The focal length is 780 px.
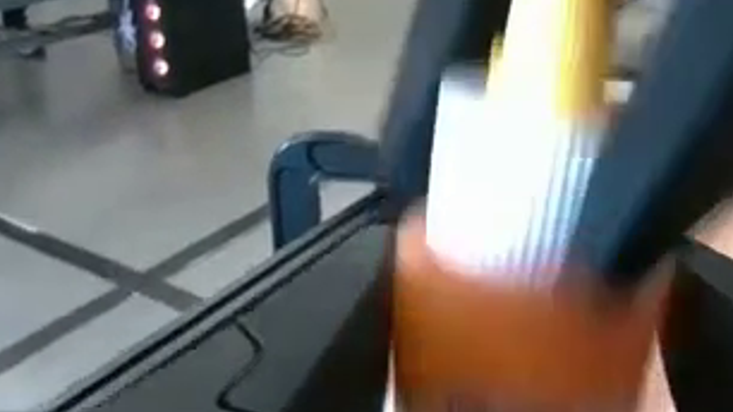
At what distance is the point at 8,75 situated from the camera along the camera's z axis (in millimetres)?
3937

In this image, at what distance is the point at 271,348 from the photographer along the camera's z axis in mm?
72

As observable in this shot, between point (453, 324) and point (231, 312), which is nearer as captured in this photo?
point (453, 324)

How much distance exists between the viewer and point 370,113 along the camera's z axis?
10.609 feet

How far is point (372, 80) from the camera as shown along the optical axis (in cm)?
363.4

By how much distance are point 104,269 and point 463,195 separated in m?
2.257

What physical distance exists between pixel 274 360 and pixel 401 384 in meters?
0.031

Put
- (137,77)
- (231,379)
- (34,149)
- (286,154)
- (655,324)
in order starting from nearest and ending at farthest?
(231,379) < (655,324) < (286,154) < (34,149) < (137,77)

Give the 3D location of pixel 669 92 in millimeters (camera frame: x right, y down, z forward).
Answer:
(30, -11, 72)

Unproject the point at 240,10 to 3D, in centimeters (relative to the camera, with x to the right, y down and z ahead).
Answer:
(-58.0, -91.8, 367.9)

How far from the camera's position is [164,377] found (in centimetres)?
6.8

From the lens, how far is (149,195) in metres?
2.652

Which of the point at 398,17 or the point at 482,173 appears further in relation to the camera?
the point at 398,17

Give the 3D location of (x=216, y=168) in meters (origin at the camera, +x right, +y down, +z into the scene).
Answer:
(-0.517, -0.136, 2.831)

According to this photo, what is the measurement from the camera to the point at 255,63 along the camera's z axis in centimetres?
396.4

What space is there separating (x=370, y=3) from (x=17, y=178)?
2.691 m

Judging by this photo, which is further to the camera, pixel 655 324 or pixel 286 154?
pixel 286 154

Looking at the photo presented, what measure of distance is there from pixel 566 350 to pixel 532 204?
17 millimetres

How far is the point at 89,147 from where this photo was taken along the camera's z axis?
3057 mm

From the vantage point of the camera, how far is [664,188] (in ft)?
0.240

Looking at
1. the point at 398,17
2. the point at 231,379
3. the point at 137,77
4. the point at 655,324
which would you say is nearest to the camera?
the point at 231,379

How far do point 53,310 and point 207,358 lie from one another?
2138 millimetres

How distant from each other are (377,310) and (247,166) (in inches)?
108.69
